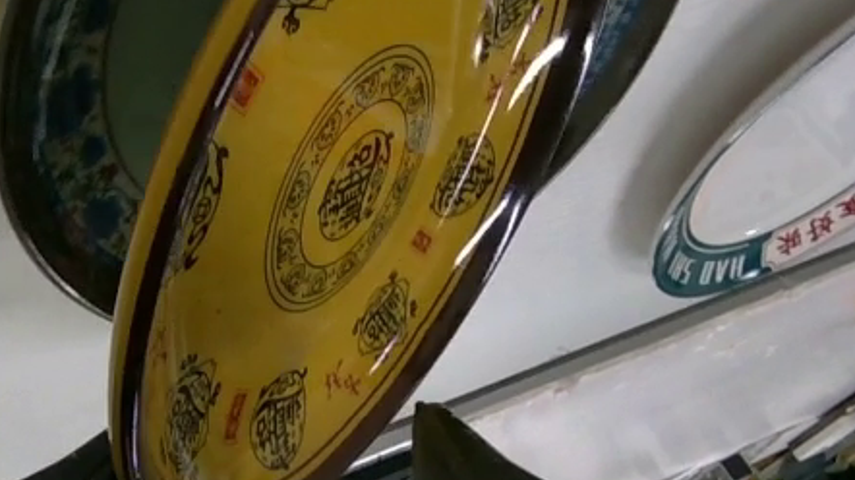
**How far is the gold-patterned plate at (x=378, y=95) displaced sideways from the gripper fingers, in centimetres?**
1.6cm right

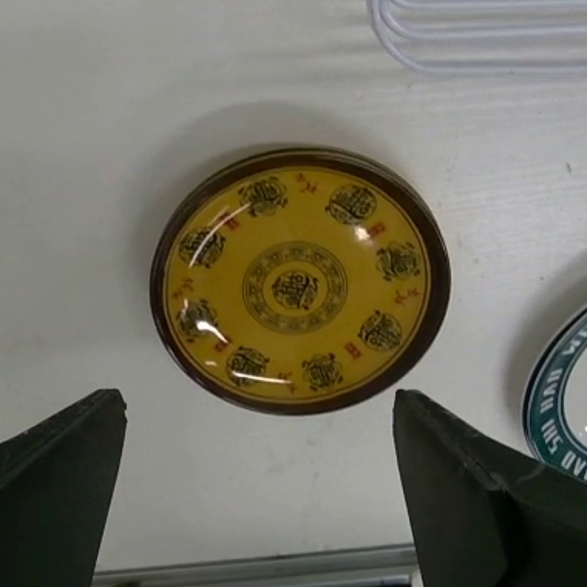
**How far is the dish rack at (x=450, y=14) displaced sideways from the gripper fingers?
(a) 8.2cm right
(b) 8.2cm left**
a

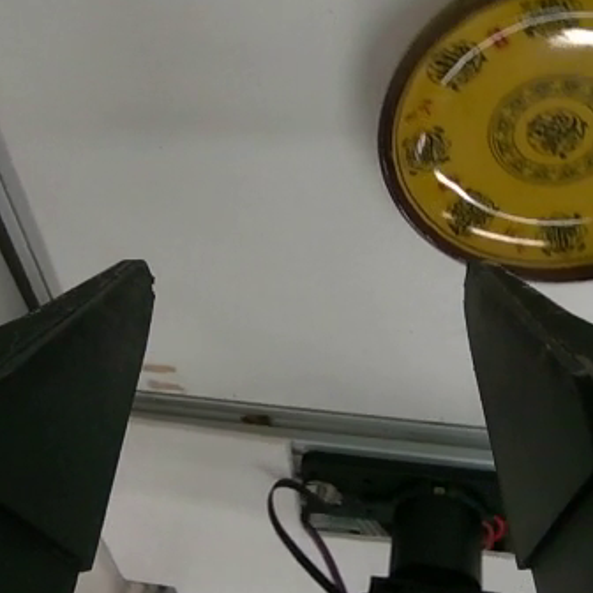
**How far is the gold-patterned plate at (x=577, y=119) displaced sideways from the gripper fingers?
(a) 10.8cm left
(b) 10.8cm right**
b

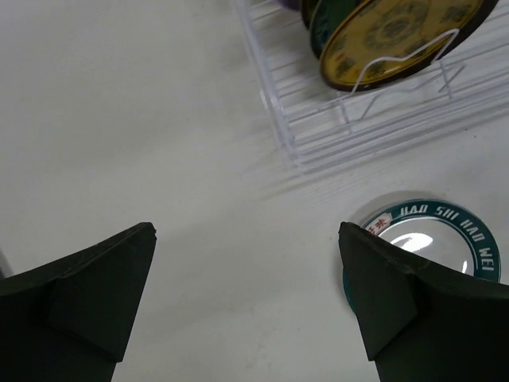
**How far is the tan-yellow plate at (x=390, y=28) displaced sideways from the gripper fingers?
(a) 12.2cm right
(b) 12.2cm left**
a

